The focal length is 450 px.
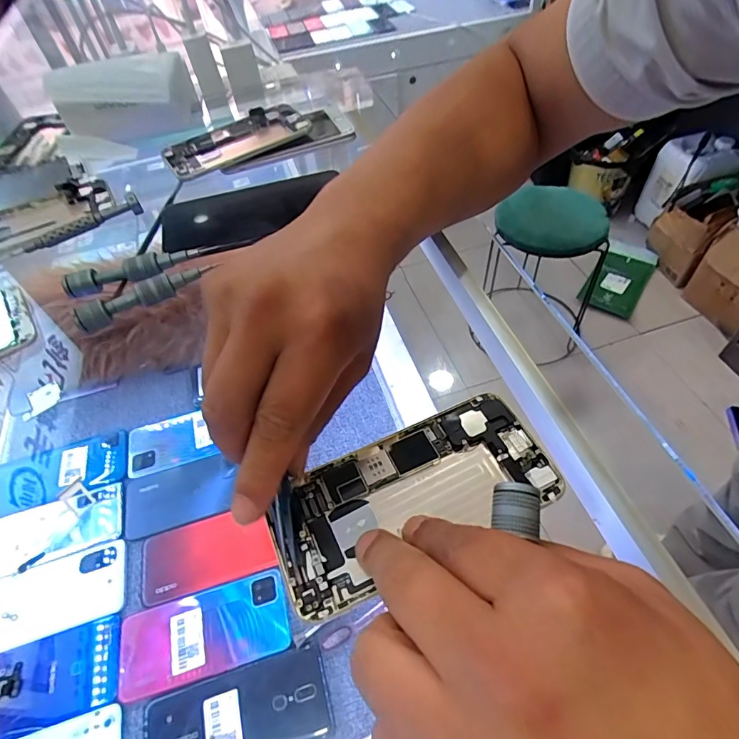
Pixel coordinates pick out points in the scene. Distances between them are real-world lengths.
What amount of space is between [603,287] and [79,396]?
1.481 m

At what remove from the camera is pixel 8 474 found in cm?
56.0

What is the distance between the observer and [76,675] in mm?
419

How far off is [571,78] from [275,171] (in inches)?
10.33

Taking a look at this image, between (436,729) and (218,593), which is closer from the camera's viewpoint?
(436,729)

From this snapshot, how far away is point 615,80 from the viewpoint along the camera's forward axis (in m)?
0.280

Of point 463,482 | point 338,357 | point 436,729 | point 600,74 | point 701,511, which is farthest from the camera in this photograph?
point 701,511

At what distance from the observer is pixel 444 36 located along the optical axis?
156.1 cm

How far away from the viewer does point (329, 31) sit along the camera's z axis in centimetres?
150.0

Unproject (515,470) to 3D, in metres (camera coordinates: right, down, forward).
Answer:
(0.072, 0.050, 0.225)

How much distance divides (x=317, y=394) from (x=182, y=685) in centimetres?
37.7

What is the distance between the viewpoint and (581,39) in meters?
0.281

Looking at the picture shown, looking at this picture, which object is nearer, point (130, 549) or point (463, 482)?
point (463, 482)

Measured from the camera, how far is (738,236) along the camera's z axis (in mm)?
1235

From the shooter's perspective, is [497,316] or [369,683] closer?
[369,683]

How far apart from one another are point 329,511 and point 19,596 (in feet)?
1.514

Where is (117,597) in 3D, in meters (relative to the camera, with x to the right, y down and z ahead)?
(-0.262, 0.236, 0.469)

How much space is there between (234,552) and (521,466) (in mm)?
363

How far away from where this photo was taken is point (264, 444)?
0.193 m

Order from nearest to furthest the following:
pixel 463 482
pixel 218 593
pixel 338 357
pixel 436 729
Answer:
pixel 436 729 < pixel 338 357 < pixel 463 482 < pixel 218 593

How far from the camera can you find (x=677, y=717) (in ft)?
0.350

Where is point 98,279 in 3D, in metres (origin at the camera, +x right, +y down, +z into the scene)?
(-0.198, -0.065, 0.330)
